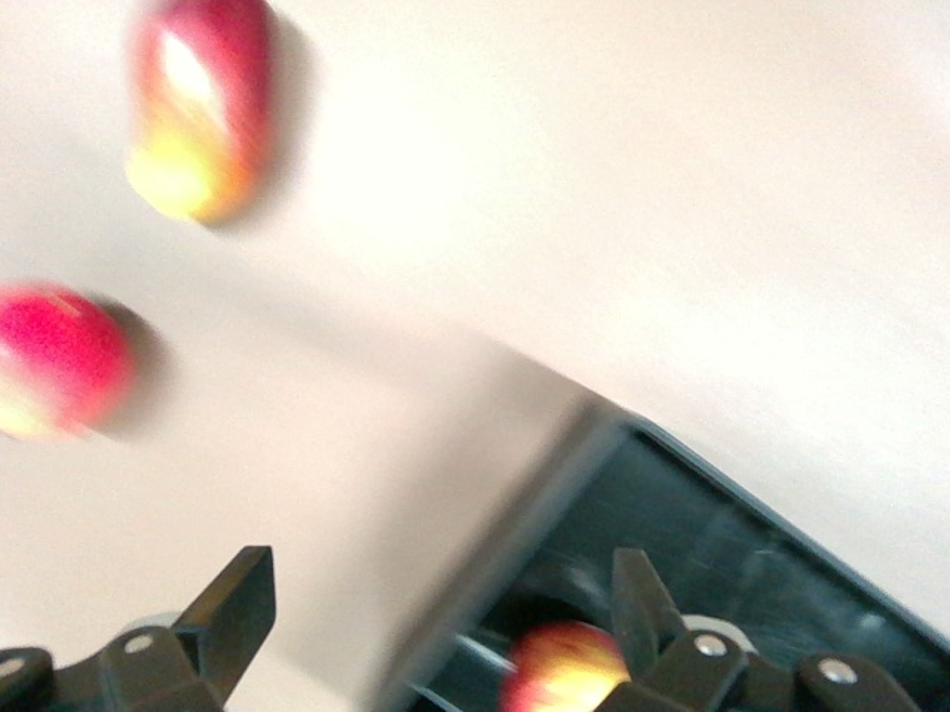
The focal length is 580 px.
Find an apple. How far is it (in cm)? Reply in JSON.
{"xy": [64, 349], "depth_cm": 28.9}
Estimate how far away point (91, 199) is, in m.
0.33
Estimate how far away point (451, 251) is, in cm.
32.9
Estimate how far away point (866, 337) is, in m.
0.33
